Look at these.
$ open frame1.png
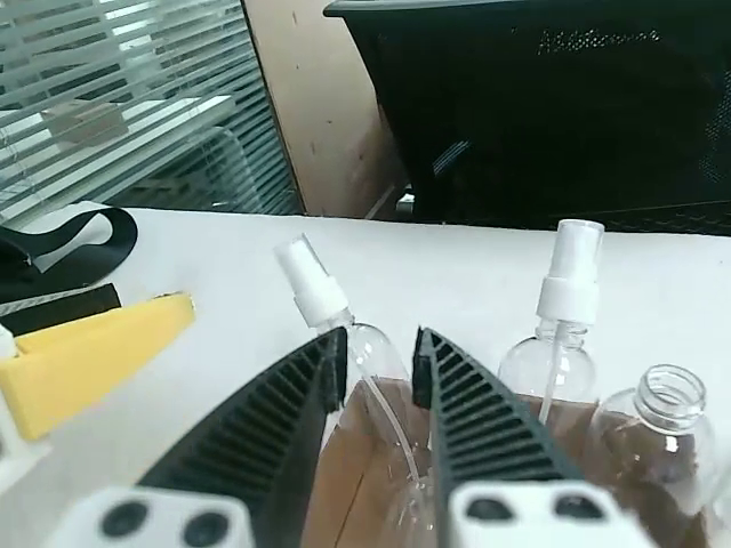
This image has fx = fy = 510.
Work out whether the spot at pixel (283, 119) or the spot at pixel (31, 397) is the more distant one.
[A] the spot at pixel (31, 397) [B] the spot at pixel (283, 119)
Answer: B
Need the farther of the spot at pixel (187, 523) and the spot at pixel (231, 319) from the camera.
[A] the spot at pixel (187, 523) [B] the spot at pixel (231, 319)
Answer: B
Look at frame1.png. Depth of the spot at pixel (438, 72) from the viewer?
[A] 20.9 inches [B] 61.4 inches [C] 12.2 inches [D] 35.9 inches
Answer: A
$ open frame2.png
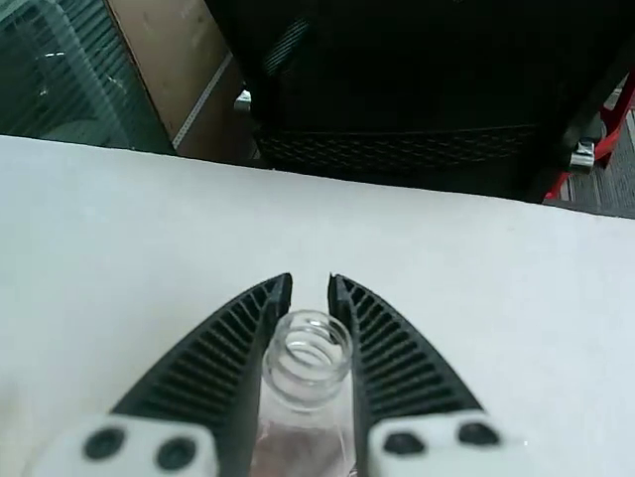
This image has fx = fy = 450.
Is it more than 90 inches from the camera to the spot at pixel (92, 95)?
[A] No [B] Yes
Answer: A
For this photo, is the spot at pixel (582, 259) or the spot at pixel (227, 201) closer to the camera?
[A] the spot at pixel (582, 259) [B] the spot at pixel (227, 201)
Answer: A
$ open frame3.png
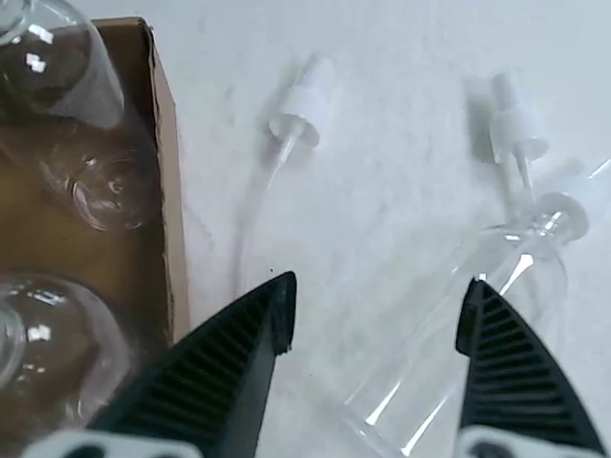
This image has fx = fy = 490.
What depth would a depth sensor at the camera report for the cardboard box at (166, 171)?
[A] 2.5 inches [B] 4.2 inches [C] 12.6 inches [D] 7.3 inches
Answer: D
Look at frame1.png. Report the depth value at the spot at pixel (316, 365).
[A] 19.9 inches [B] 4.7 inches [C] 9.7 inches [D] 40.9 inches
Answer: B
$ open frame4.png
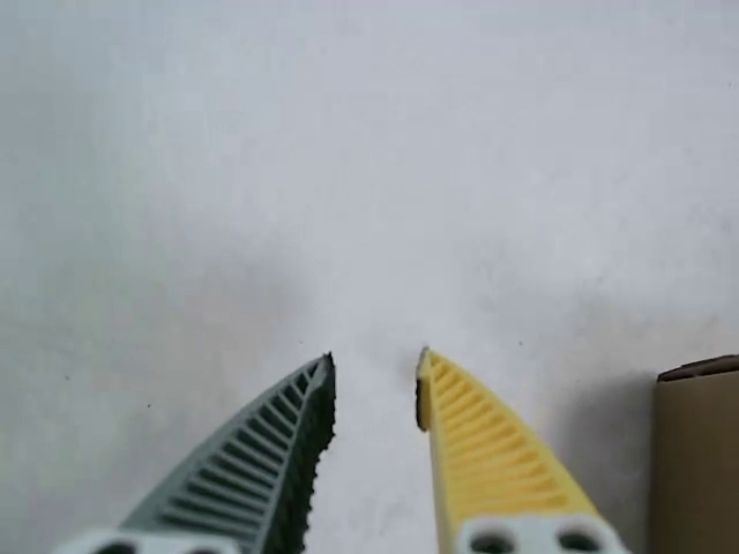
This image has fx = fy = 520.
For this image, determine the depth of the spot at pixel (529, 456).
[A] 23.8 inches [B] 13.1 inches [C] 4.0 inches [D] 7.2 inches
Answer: C
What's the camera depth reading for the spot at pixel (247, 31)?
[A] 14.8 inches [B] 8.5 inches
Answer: B
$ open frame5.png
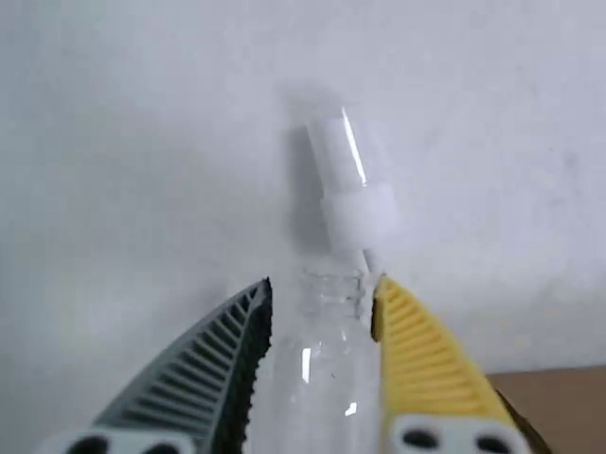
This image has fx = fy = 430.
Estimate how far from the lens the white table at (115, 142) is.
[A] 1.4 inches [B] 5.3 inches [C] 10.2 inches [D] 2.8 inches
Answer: B
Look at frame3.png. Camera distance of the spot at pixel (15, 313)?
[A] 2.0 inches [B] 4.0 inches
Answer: B
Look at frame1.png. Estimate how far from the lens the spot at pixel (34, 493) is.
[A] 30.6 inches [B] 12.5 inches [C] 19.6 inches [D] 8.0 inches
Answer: B
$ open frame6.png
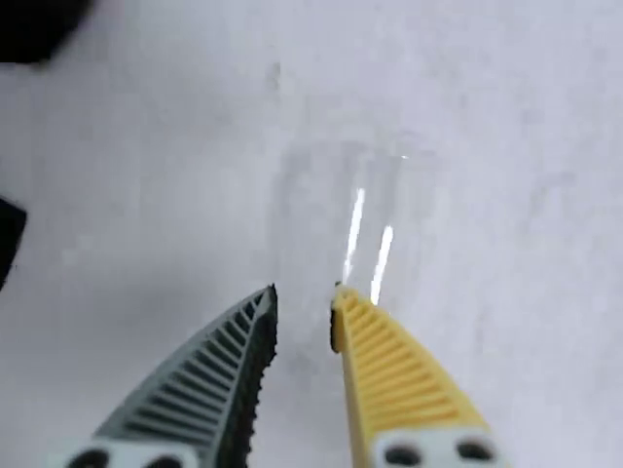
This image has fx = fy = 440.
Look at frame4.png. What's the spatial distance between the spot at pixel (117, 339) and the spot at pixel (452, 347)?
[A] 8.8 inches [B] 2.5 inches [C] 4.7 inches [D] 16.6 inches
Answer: C
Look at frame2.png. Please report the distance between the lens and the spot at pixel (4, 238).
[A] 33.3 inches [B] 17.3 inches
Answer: B
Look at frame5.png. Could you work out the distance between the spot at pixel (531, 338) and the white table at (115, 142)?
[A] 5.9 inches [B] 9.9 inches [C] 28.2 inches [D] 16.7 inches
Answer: A
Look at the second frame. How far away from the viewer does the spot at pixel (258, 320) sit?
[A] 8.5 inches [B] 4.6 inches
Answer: B
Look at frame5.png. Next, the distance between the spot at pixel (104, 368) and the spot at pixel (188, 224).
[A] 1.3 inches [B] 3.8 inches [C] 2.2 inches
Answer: C
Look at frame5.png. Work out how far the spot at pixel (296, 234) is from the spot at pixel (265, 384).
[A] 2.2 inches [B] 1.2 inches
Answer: A
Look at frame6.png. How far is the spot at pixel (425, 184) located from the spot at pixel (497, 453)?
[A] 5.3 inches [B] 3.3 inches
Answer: A
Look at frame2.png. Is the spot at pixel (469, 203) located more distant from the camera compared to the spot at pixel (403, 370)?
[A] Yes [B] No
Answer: A
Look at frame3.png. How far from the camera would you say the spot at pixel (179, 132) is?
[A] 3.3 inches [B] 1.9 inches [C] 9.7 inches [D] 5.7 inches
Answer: C
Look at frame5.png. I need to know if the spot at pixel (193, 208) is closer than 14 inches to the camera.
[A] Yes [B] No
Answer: A
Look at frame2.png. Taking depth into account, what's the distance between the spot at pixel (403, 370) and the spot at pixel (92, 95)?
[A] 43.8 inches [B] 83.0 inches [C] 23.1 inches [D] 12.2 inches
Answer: A
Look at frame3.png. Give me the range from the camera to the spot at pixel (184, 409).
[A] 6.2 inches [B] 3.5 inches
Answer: B
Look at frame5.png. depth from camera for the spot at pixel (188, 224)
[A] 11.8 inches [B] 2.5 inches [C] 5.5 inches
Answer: C
